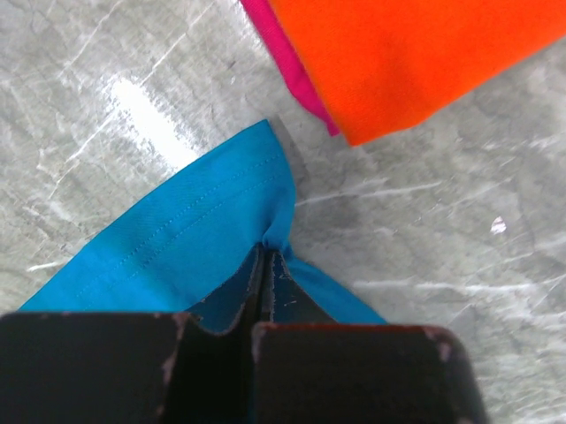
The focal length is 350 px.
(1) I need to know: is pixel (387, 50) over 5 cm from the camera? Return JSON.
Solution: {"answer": true}
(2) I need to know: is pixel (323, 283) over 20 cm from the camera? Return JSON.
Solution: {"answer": false}
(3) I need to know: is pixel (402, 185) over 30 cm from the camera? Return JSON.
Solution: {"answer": false}
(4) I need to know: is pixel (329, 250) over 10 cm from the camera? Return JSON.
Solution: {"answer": true}
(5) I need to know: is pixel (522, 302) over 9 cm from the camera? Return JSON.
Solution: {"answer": true}
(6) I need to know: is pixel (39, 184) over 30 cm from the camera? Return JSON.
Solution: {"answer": false}
